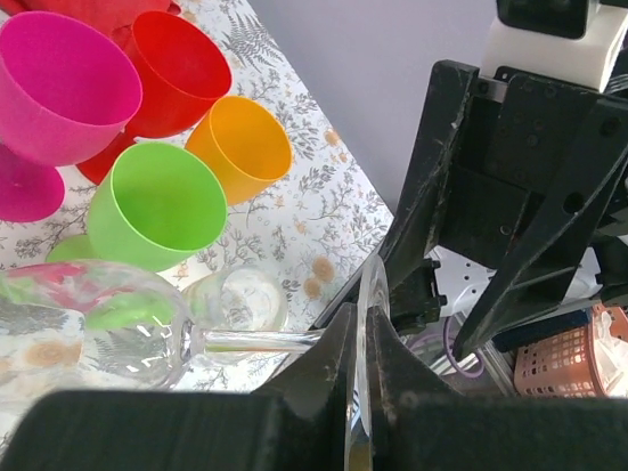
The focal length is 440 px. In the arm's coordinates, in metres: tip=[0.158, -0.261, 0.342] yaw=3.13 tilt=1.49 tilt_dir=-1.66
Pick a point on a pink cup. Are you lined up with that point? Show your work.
Pink cup: pixel (70, 84)
Where the gripper would land, going straight down: (53, 445)
Gap right in the image ≈ -0.102 m, after correcting for the viewing angle (in raw pixels, the point is right of the landing spot)
Gap up in the image ≈ 0.226 m
Image right, in the arm's axes = (cos(yaw), sin(yaw)) = (cos(3.13), sin(3.13)) = (-1.000, 0.012)
Image up, in the arm's axes = (-sin(yaw), cos(yaw)) = (-0.012, -1.000)
Move = gap right × image right + gap up × image up = -0.102 × (-1.000, 0.012) + 0.226 × (-0.012, -1.000) = (0.099, -0.227) m
Goal = tip + move = (0.158, -0.261) + (0.099, -0.227) = (0.257, -0.488) m
Distance to move = √(0.099² + (-0.227)²) = 0.248 m
Lined up (within 0.02 m)? 0.248 ≥ 0.02, so no
